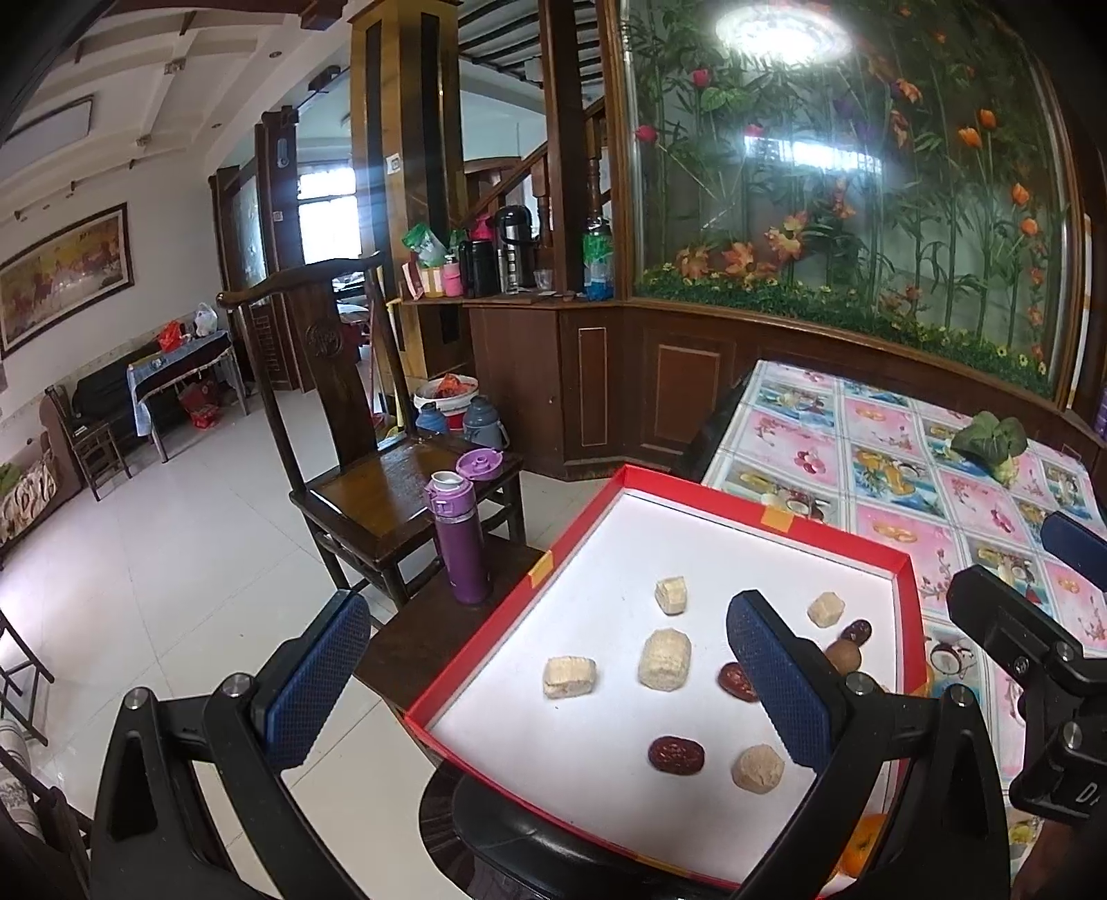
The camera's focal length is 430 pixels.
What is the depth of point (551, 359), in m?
1.530
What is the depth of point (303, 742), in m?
0.062
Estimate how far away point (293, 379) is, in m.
3.165
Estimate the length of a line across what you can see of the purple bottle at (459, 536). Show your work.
Real size ≈ 6.3 cm
Endpoints: (437, 541), (481, 533)
Apparent size = √((481 - 437)² + (541 - 533)²) = 45 px
